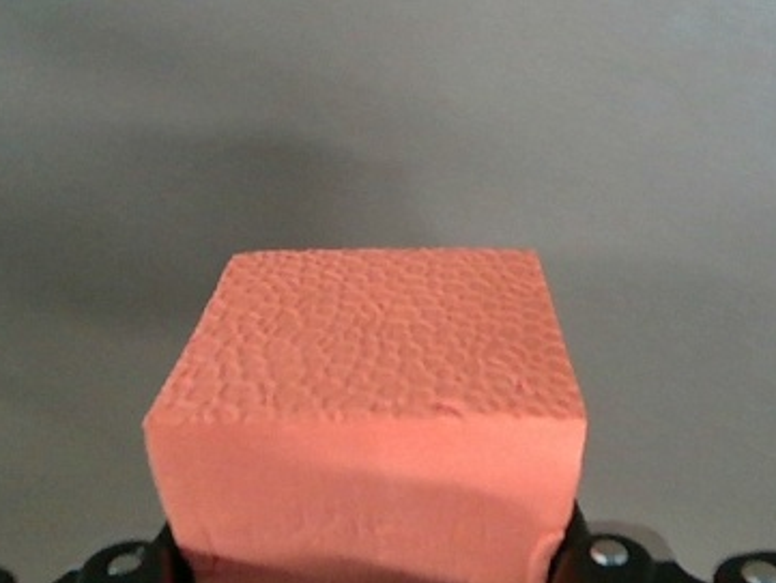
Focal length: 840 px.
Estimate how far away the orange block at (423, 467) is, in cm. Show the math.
Real size ≈ 6.3 cm
Endpoints: (151, 467), (579, 467)
Size in pixels = 579 - 151 = 428 px
Distance from the camera = focal length · real size / size in pixels = 840 · 6.3 / 428 = 12.4 cm
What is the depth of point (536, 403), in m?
0.120
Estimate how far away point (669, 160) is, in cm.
26.0
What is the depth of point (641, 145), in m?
0.260
